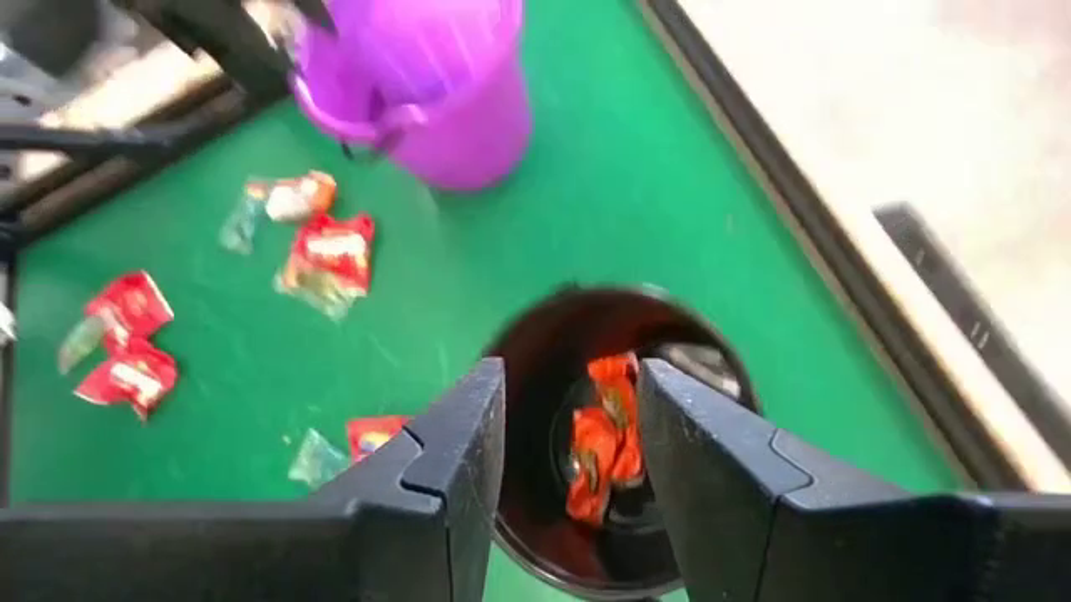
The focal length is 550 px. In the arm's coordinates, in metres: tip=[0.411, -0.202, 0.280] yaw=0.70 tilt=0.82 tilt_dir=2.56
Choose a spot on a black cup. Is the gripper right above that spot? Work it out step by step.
Black cup: pixel (603, 452)
Going straight down, the gripper lands at: (674, 493)
Error right in the image ≈ -0.039 m
Error up in the image ≈ 0.022 m
Image right, in the arm's axes = (cos(yaw), sin(yaw)) = (cos(0.70), sin(0.70)) = (0.765, 0.644)
Image up, in the arm's axes = (-sin(yaw), cos(yaw)) = (-0.644, 0.765)
Move = error right * image right + error up * image up = -0.039 * (0.765, 0.644) + 0.022 * (-0.644, 0.765) = (-0.044, -0.008) m
Target = tip + move = (0.411, -0.202) + (-0.044, -0.008) = (0.367, -0.210) m
Distance to move = sqrt((-0.044)^2 + (-0.008)^2) = 0.045 m
Lined up (within 0.02 m)? 0.045 >= 0.02, so no
